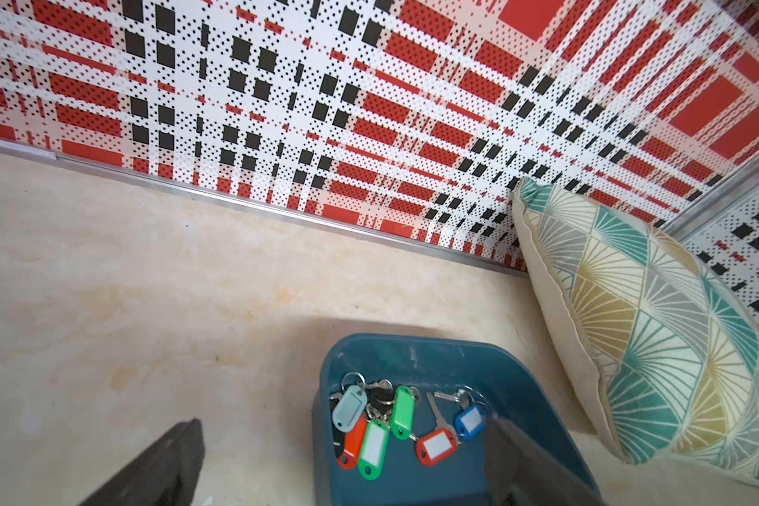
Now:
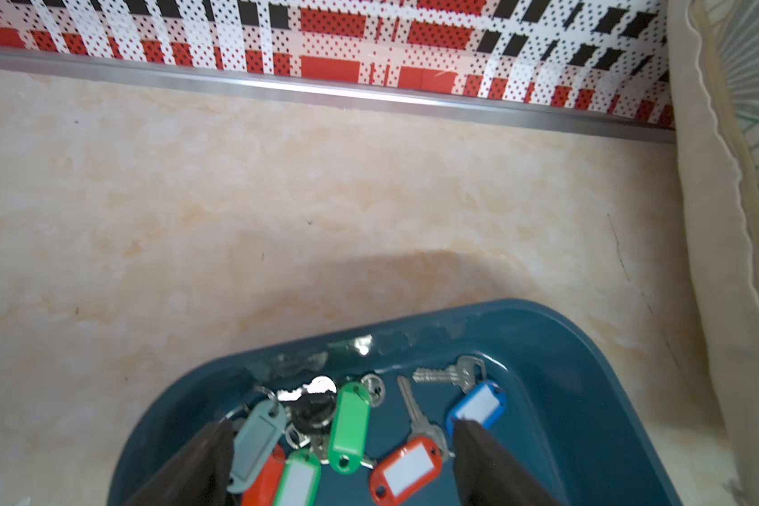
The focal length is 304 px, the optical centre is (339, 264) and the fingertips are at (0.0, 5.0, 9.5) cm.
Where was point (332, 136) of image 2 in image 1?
[356, 255]
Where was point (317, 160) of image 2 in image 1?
[351, 268]
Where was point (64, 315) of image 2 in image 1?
[208, 361]
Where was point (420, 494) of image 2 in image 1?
[445, 461]
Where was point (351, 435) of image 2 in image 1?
[404, 417]
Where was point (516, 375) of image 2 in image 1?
[489, 402]
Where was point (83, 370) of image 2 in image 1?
[232, 400]
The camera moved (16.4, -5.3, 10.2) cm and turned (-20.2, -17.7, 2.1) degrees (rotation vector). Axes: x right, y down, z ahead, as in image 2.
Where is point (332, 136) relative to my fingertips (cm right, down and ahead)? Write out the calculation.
Same point in image 1: (356, 255)
Lens distortion: small
Without the rotation = (356, 255) rotated by (20.2, 17.7, -2.1) degrees = (459, 133)
Disparity in x = 459 - 332 = 127 px
Pixels from centre = 459 - 339 = 120 px
Depth = (focal length * move right - pixels from centre * move ahead) / disparity = (304 * 16.4 - 120 * 10.2) / 127 = (4985.6 - 1224) / 127 = 3761.6 / 127 = 29.6 cm
Right of the camera: about -0.8 cm
Down from the camera: about -11.8 cm
From the fingertips = (right, down, depth) - fingertips = (-0.8, -11.8, 29.6) - (0.0, 5.0, 9.5) = (-0.8, -16.8, 20.1) cm
Would closing now pinch that exact spot? no
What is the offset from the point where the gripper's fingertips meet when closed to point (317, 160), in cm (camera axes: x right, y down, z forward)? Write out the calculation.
Same point in image 1: (351, 268)
Lens distortion: small
Without the rotation = (351, 268) rotated by (20.2, 17.7, -2.1) degrees = (452, 150)
Disparity in x = 452 - 317 = 135 px
Pixels from centre = 452 - 339 = 113 px
Depth = (focal length * move right - pixels from centre * move ahead) / disparity = (304 * 16.4 - 113 * 10.2) / 135 = (4985.6 - 1152.6) / 135 = 3833 / 135 = 28.4 cm
Right of the camera: about -2.1 cm
Down from the camera: about -9.2 cm
From the fingertips = (right, down, depth) - fingertips = (-2.1, -9.2, 28.4) - (0.0, 5.0, 9.5) = (-2.1, -14.2, 18.9) cm
Would closing now pinch that exact spot? no
